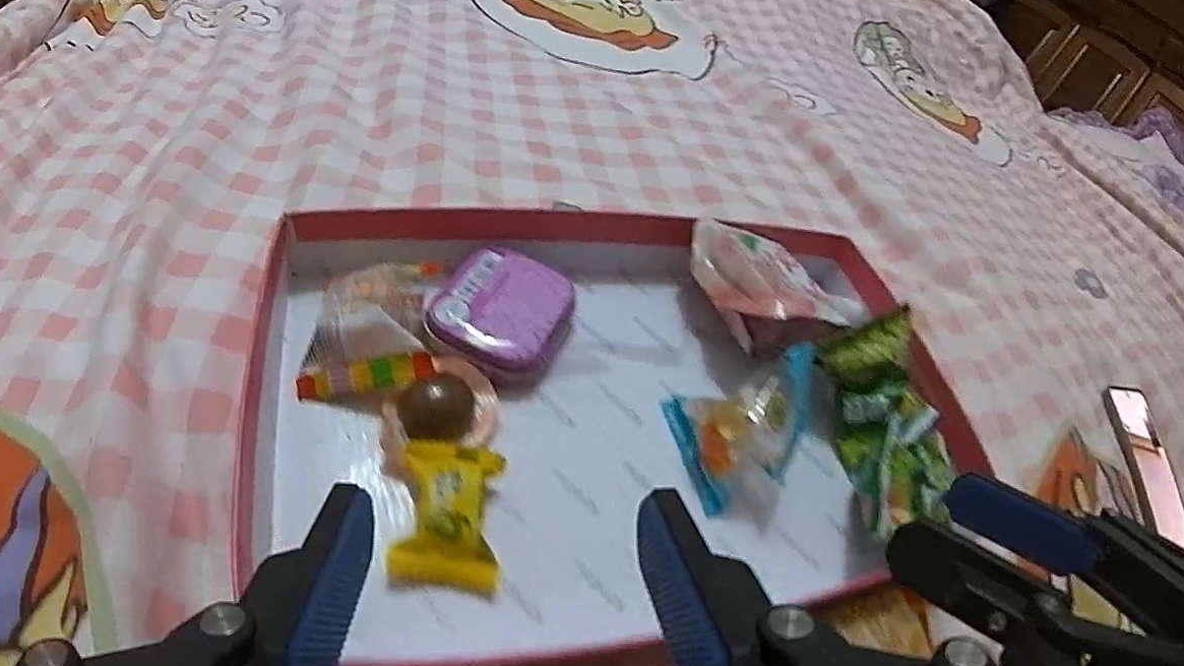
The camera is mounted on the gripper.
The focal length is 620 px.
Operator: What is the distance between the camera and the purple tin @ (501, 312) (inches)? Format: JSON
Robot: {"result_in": 9.1}
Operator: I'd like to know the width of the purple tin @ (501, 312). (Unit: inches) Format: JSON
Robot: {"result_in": 1.9}
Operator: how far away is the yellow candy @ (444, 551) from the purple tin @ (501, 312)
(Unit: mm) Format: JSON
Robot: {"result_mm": 94}
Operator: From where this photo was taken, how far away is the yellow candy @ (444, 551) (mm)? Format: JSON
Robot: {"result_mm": 171}
